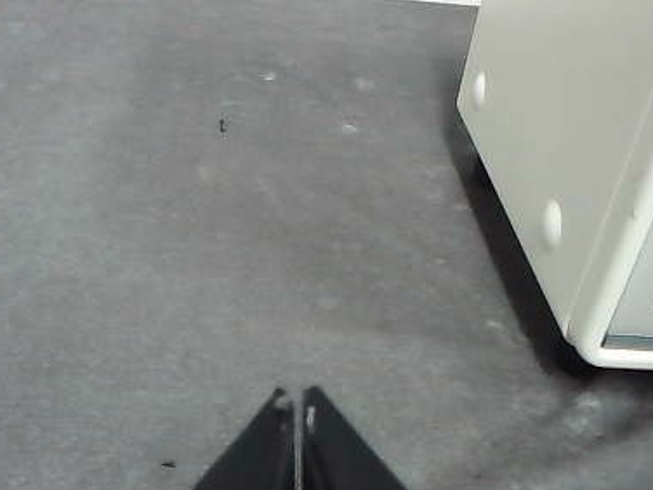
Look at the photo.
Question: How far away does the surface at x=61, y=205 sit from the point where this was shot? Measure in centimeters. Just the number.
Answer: 36.4

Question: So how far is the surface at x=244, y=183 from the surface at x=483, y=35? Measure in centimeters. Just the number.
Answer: 14.3

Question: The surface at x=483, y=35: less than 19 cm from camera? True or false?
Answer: false

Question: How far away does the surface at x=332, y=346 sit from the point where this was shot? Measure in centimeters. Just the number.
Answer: 30.8

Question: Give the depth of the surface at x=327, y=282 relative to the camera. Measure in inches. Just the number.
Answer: 13.5

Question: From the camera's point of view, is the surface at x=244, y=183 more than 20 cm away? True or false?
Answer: true

